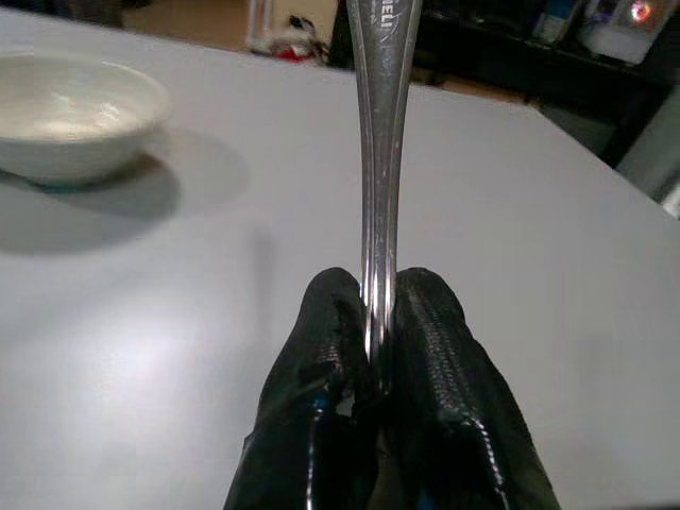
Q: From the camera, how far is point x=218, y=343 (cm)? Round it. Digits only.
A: 25
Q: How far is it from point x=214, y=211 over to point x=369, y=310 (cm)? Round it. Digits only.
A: 28
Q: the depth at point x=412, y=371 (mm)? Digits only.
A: 67
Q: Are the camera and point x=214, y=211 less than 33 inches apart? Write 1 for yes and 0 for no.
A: 1
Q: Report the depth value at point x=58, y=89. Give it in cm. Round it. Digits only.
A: 36
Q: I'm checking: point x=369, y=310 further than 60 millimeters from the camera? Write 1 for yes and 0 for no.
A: 1
